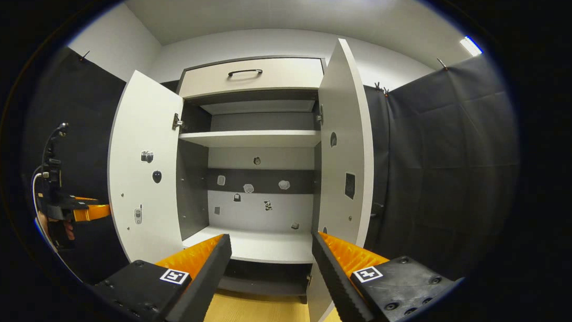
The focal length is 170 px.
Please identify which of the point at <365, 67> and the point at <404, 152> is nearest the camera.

point at <404, 152>

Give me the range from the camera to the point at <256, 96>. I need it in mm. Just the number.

493

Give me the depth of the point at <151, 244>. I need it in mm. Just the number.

318

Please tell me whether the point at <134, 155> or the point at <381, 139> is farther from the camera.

point at <381, 139>

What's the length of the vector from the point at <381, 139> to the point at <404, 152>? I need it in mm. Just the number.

171

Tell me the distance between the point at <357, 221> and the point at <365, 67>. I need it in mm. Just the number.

1388

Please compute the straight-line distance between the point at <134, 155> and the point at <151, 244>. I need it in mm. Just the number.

308

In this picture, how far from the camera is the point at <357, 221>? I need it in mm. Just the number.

182

